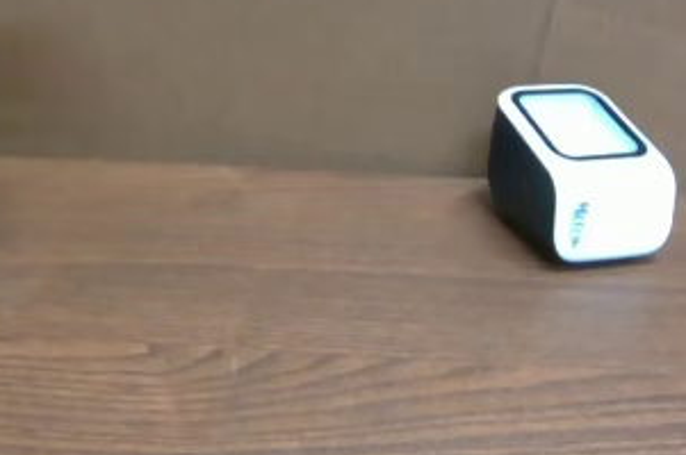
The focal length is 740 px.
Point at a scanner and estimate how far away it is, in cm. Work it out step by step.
Location: (580, 176)
Endpoints: (488, 176), (675, 176)
Apparent span = 675 - 488 = 187 px
True span ≈ 12.3 cm
Distance = focal length * true span / apparent span = 740 * 12.3 / 187 = 48.7 cm
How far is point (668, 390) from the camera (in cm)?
38.5
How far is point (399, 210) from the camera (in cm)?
56.1
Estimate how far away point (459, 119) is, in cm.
60.3
